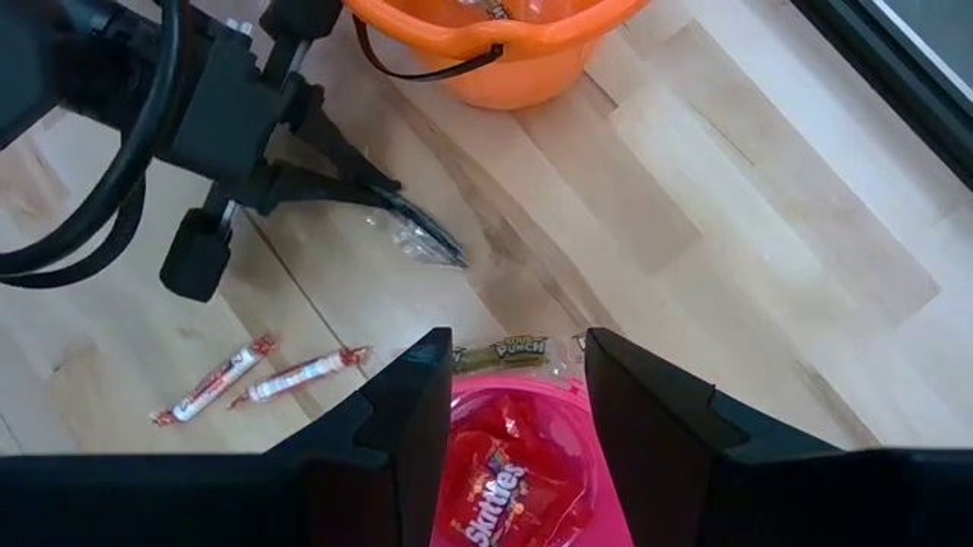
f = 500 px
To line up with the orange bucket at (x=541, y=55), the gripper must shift right.
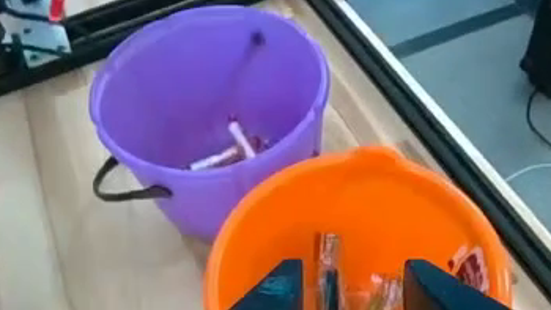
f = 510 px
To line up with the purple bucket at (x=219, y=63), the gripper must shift left.
